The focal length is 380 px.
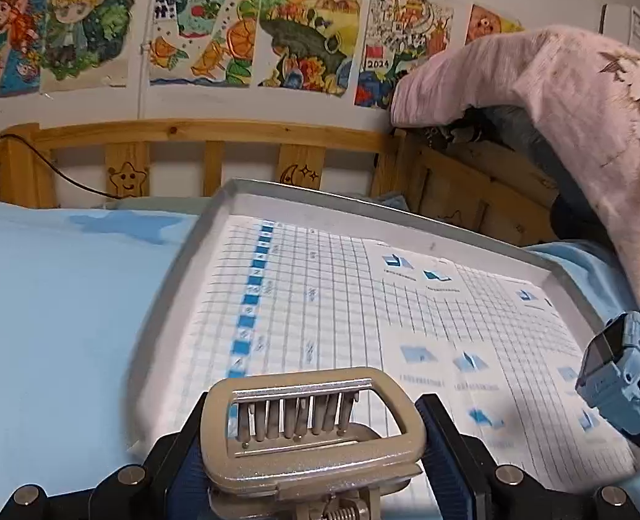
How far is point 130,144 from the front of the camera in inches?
33.14

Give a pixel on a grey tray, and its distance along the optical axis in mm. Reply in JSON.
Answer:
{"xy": [263, 190], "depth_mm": 324}

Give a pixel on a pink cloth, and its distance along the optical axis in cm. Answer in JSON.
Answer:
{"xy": [603, 133], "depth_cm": 38.0}

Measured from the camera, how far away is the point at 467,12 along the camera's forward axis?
35.61 inches

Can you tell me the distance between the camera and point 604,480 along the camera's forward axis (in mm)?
175

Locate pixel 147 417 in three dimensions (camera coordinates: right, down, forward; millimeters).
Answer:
(-77, 68, 146)

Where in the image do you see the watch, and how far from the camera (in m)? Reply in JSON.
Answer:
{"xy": [613, 368], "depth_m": 0.123}

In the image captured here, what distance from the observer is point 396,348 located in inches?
9.41

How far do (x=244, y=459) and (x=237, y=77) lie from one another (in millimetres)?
969

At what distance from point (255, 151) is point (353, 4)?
487 millimetres

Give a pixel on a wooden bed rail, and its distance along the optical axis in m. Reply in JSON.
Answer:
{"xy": [201, 133], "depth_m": 0.882}

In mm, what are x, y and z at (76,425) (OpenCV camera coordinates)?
(-118, 76, 143)

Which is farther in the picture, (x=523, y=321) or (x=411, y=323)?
(x=523, y=321)

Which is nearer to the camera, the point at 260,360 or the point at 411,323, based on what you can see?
the point at 260,360

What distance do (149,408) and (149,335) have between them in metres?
0.037

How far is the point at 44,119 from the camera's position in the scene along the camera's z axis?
773mm

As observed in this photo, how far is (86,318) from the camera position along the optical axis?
184 mm

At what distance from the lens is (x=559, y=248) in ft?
1.395

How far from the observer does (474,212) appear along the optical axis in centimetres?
78.5

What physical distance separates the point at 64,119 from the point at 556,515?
112.2cm

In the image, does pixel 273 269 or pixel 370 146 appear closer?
pixel 273 269
